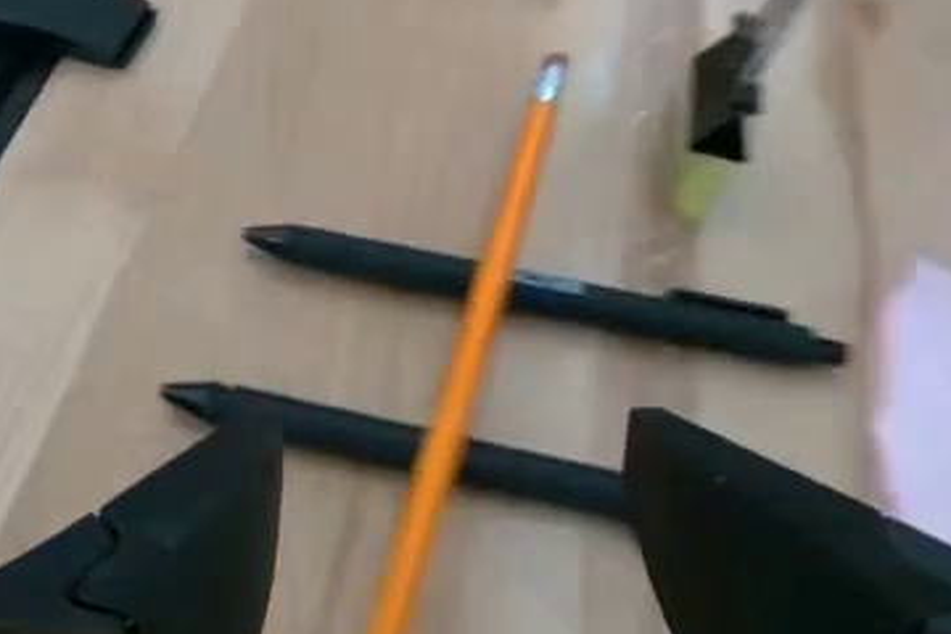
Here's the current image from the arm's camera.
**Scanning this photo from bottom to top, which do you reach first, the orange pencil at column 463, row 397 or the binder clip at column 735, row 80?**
The orange pencil

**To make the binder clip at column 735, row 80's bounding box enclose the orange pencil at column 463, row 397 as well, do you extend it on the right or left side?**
Left

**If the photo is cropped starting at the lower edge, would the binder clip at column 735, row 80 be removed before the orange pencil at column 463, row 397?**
No

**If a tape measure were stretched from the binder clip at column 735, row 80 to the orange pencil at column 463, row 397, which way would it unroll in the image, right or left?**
Left

